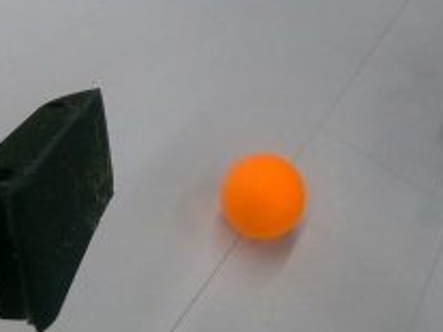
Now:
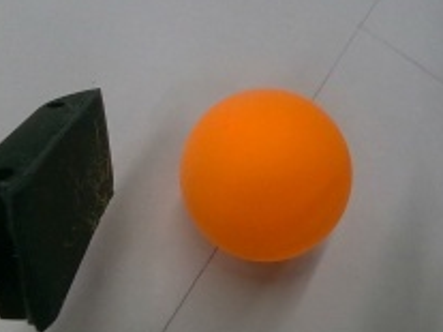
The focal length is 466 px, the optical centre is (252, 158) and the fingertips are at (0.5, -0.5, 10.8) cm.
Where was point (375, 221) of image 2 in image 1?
[337, 239]
